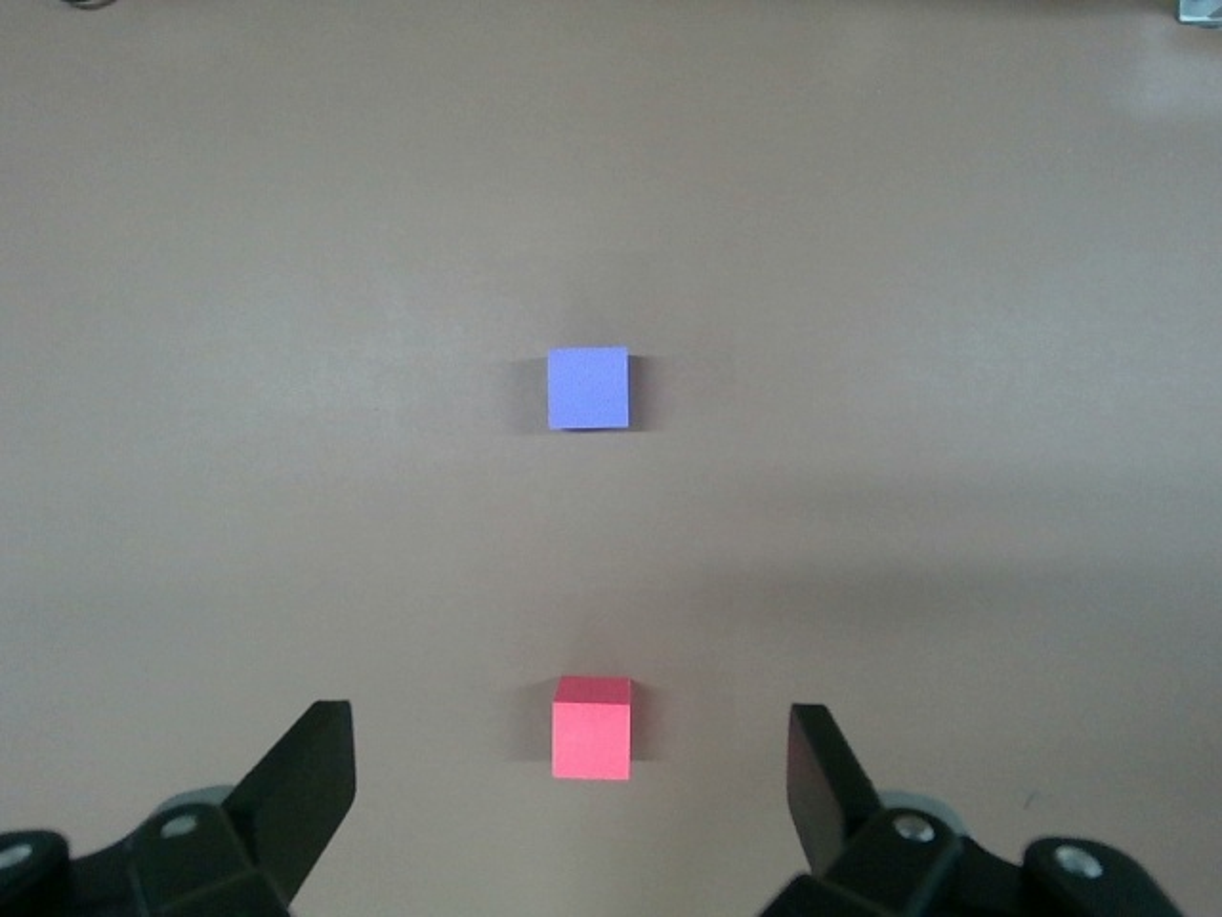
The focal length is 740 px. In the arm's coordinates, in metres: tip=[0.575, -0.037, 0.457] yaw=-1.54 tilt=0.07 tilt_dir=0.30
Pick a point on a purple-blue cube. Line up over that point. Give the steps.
Purple-blue cube: at (590, 386)
Spot straight below the gripper: (616, 527)
Gap right in the image ≈ -0.015 m
Gap up in the image ≈ 0.114 m
Image right, in the arm's axes = (cos(yaw), sin(yaw)) = (cos(-1.54), sin(-1.54)) = (0.031, -1.000)
Image up, in the arm's axes = (-sin(yaw), cos(yaw)) = (1.000, 0.031)
Move = gap right × image right + gap up × image up = -0.015 × (0.031, -1.000) + 0.114 × (1.000, 0.031) = (0.114, 0.019) m
Goal = tip + move = (0.575, -0.037) + (0.114, 0.019) = (0.689, -0.018) m
Distance to move = √(0.114² + 0.019²) = 0.116 m
Already lined up (within 0.02 m)? 0.116 ≥ 0.02, so no
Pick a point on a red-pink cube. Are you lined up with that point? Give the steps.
Red-pink cube: at (594, 728)
Spot straight below the gripper: (616, 527)
Gap right in the image ≈ -0.019 m
Gap up in the image ≈ -0.152 m
Image right, in the arm's axes = (cos(yaw), sin(yaw)) = (cos(-1.54), sin(-1.54)) = (0.031, -1.000)
Image up, in the arm's axes = (-sin(yaw), cos(yaw)) = (1.000, 0.031)
Move = gap right × image right + gap up × image up = -0.019 × (0.031, -1.000) + (-0.152) × (1.000, 0.031) = (-0.153, 0.014) m
Goal = tip + move = (0.575, -0.037) + (-0.153, 0.014) = (0.422, -0.023) m
Distance to move = √((-0.153)² + 0.014²) = 0.154 m
Lined up (within 0.02 m)? 0.154 ≥ 0.02, so no
